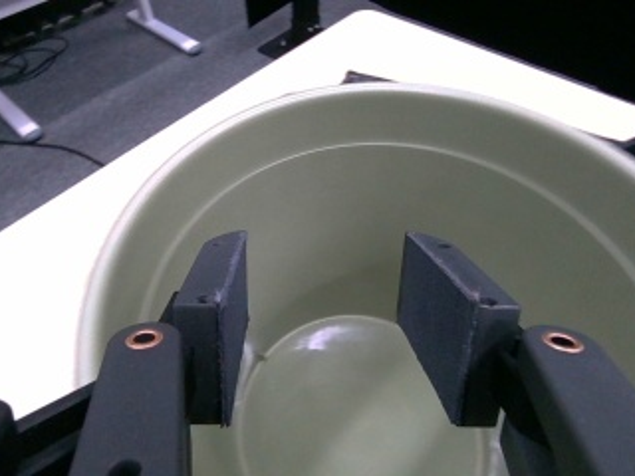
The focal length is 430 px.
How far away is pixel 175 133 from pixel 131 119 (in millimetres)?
1231

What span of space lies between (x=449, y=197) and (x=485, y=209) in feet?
0.056

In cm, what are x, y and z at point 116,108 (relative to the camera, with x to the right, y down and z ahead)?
(-77.3, -49.9, 159.8)

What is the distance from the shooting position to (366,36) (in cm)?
61.1

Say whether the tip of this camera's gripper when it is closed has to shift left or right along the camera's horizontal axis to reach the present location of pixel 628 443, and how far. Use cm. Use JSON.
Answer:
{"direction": "right", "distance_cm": 3.4}

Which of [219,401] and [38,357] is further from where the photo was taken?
[38,357]

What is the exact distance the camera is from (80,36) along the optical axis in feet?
6.305

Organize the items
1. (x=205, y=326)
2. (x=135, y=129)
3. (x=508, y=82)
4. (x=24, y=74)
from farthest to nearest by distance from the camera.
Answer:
(x=24, y=74), (x=135, y=129), (x=508, y=82), (x=205, y=326)

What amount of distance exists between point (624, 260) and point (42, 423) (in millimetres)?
202

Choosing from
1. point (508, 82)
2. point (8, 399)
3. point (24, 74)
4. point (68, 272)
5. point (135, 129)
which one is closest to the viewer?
point (8, 399)

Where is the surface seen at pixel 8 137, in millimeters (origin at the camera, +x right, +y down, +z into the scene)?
(-1164, -379, 1538)

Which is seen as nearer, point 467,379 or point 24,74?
point 467,379

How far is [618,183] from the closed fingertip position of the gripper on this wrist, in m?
0.136

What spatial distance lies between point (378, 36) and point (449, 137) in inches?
18.48

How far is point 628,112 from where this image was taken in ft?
1.677

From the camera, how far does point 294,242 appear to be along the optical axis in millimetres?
215

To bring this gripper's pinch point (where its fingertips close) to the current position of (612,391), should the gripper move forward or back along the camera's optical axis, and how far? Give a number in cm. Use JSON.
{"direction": "back", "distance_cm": 5.3}

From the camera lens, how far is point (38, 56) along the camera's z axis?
6.000 ft

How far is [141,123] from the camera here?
1.538 meters

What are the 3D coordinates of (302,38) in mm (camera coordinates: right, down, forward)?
(-62, -796, 1714)

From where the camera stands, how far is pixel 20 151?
1485mm

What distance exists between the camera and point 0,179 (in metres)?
1.409

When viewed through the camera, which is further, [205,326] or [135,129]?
[135,129]

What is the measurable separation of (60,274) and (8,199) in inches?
50.19

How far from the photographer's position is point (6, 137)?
1538mm

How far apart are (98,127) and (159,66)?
16.36 inches

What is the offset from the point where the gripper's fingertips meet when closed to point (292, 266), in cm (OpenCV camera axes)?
(-1.4, 0.7, 10.4)
